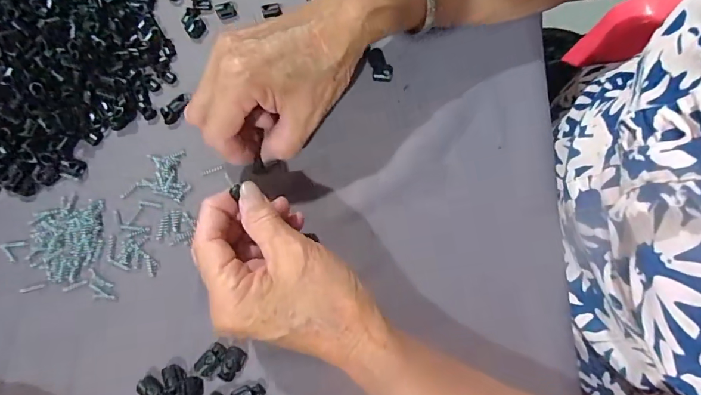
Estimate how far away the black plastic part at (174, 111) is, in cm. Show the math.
Edge pixels: (162, 117), (190, 96)
Actual size ≈ 2.6 cm
Apparent size = √((190 − 162)² + (117 − 96)²) = 35 px
Focal length ≈ 410 px
Depth = focal length × actual size / apparent size = 410 × 2.6 / 35 = 30.5 cm
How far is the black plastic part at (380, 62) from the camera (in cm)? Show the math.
Edge pixels: (376, 47), (386, 82)
Actual size ≈ 2.8 cm
Apparent size = √((386 − 376)² + (82 − 47)²) = 36 px
Depth = focal length × actual size / apparent size = 410 × 2.8 / 36 = 31.9 cm
